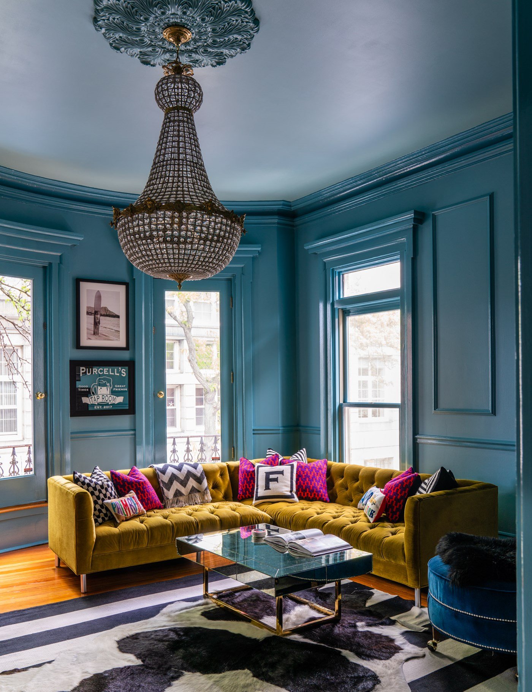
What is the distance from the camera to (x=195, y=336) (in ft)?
19.7

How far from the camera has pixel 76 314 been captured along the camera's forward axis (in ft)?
18.0

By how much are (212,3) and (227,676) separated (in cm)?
313

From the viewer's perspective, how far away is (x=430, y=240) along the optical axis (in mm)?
4664

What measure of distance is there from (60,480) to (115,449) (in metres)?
1.25

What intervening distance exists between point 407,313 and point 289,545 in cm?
226

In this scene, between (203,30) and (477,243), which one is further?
(477,243)

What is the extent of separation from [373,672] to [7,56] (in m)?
3.69

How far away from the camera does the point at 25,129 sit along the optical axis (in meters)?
4.18

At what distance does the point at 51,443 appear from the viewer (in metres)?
5.30

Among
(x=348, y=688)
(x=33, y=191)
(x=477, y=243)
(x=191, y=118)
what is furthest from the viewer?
(x=33, y=191)

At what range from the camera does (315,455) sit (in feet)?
19.2

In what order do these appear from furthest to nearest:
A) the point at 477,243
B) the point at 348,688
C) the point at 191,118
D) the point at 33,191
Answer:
1. the point at 33,191
2. the point at 477,243
3. the point at 191,118
4. the point at 348,688

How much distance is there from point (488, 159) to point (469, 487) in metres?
2.34

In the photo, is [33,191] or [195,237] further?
[33,191]

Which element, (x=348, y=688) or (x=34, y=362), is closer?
(x=348, y=688)

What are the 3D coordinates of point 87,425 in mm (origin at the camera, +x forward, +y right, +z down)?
(5484, -1675, 749)

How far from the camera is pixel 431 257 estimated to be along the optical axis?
4.65m

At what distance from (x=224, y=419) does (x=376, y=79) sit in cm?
363

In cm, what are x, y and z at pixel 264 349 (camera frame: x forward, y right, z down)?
(605, -2, 3)

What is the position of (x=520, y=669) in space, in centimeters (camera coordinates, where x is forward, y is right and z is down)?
(86, 37, 48)

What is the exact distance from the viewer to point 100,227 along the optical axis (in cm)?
566

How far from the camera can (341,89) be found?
3.65 metres
